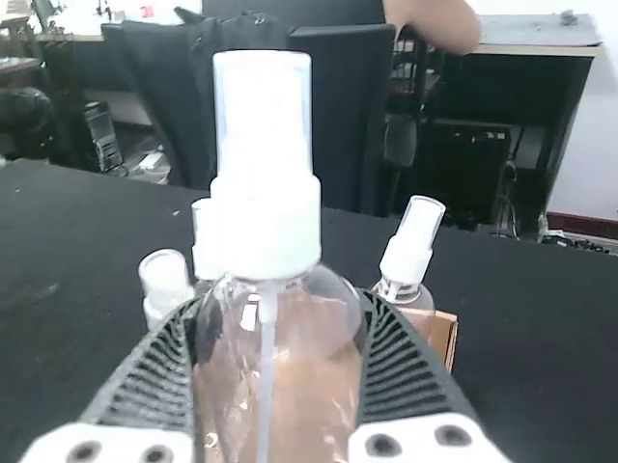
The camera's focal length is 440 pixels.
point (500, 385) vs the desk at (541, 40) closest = point (500, 385)
